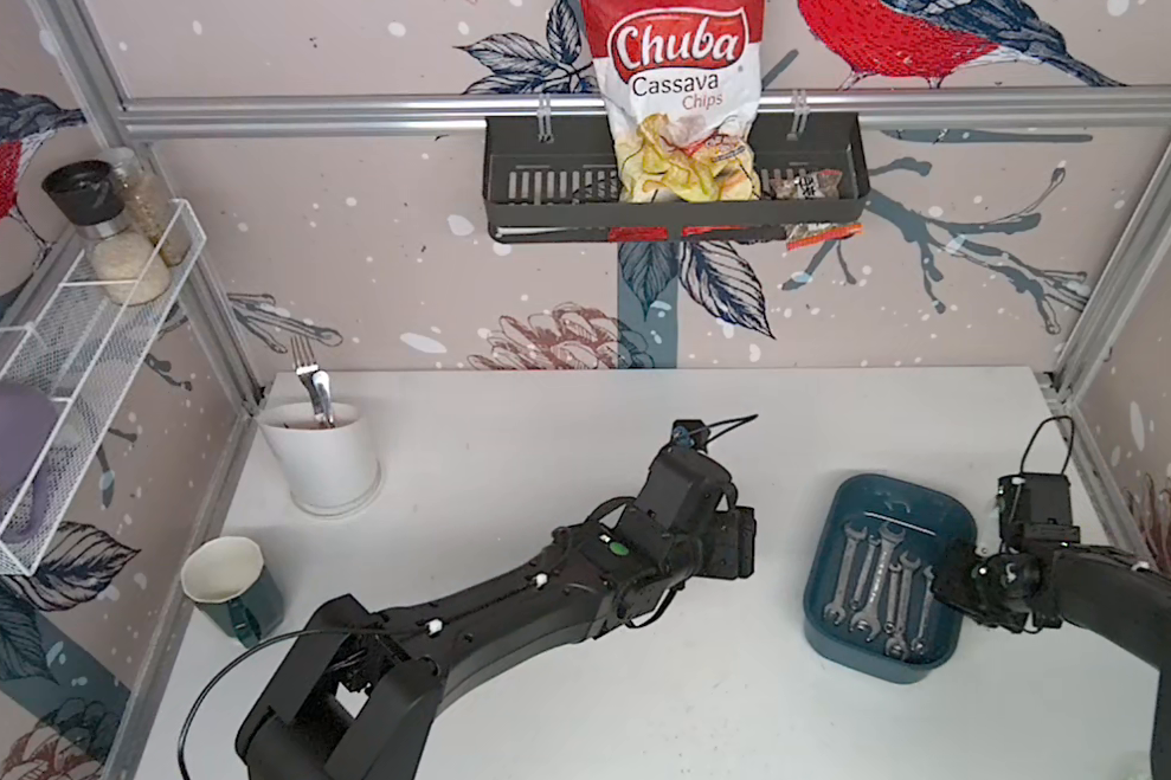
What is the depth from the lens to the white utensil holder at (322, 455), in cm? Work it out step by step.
Actual span: about 14.2 cm
Edges: (307, 400), (337, 510)
Apparent span = sqrt((337 - 307)^2 + (510 - 400)^2) = 114 px
Focal length: about 860 px
Depth = focal length * actual span / apparent span = 860 * 14.2 / 114 = 107.1 cm
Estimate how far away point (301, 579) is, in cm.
104.4
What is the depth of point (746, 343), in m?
1.249
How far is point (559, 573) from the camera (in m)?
0.620
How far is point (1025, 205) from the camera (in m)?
1.099
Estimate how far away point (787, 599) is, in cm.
102.1
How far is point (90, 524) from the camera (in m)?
0.936
